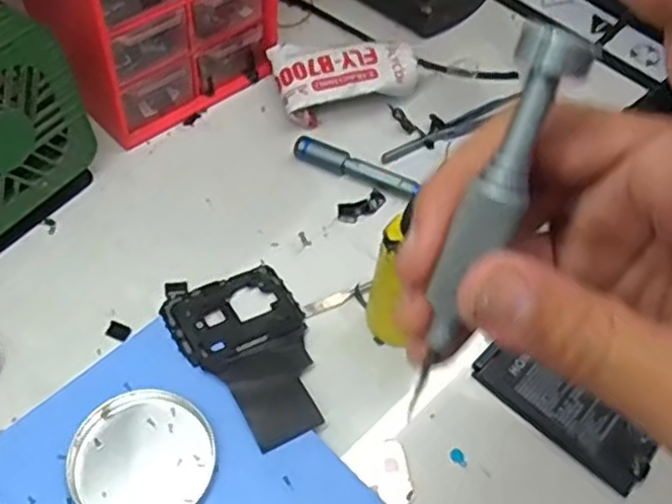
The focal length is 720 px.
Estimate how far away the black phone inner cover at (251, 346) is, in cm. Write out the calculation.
Opposite edges: (176, 283), (265, 452)
Actual span ≈ 9.9 cm
Apparent span = √((265 − 176)² + (452 − 283)²) = 191 px
Distance = focal length × actual span / apparent span = 720 × 9.9 / 191 = 37.3 cm
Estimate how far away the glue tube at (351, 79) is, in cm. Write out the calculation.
Opposite edges: (280, 96), (413, 50)
Actual span ≈ 9.3 cm
Apparent span = √((413 − 280)² + (96 − 50)²) = 141 px
Distance = focal length × actual span / apparent span = 720 × 9.3 / 141 = 47.5 cm
